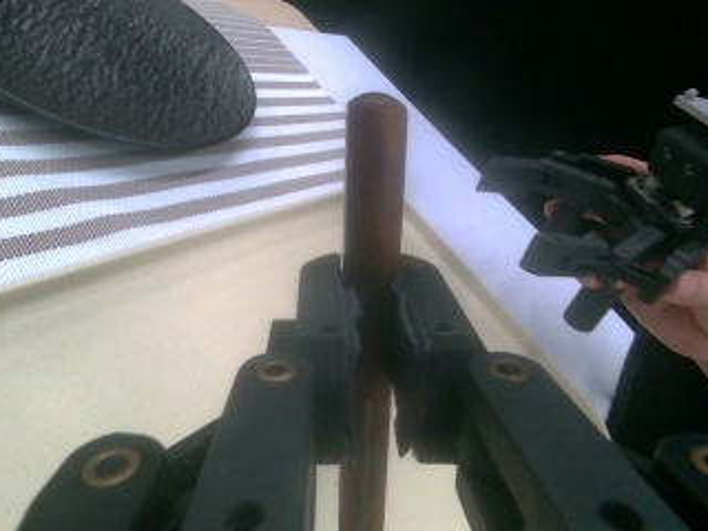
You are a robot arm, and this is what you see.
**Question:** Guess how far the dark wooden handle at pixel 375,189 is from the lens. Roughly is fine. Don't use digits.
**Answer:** nine centimetres

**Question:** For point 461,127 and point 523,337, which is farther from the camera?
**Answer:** point 461,127

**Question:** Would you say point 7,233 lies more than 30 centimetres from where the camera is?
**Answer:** no

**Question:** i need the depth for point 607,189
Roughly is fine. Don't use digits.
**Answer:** thirty-one centimetres

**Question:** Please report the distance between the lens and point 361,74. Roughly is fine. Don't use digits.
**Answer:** fifty-seven centimetres

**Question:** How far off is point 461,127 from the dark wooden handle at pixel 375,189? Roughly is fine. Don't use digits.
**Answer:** seventy-one centimetres

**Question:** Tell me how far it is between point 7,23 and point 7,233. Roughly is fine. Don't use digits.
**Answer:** sixteen centimetres

